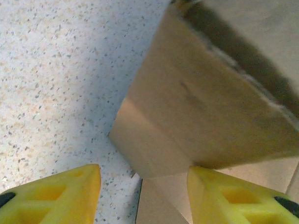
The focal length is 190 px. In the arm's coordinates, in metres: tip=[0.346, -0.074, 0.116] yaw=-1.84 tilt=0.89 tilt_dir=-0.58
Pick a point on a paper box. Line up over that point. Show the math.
Paper box: pixel (215, 106)
Where the gripper would land: (106, 176)
Offset right in the image ≈ 0.005 m
Offset up in the image ≈ 0.020 m
Image right, in the arm's axes = (cos(yaw), sin(yaw)) = (cos(-1.84), sin(-1.84)) = (-0.266, -0.964)
Image up, in the arm's axes = (-sin(yaw), cos(yaw)) = (0.964, -0.266)
Move = offset right × image right + offset up × image up = 0.005 × (-0.266, -0.964) + 0.020 × (0.964, -0.266) = (0.018, -0.010) m
Target = tip + move = (0.346, -0.074) + (0.018, -0.010) = (0.364, -0.084) m
Length of the move = √(0.018² + (-0.010)²) = 0.021 m
Lined up before moving (within 0.02 m)? 0.021 ≥ 0.02, so no
